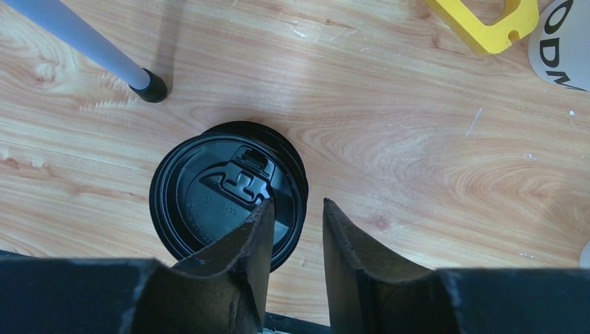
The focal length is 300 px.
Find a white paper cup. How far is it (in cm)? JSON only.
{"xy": [560, 37], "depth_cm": 17.6}
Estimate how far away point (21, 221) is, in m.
0.26
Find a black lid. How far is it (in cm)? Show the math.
Position in the image: (234, 167)
Edges: (152, 182), (306, 202)
Apparent size = sqrt((306 - 152)^2 + (202 - 182)^2) = 155 px
Real size: about 9.1 cm
Depth = focal length * real size / apparent size = 300 * 9.1 / 155 = 17.6 cm
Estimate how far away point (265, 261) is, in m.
0.10
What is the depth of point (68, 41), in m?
0.13
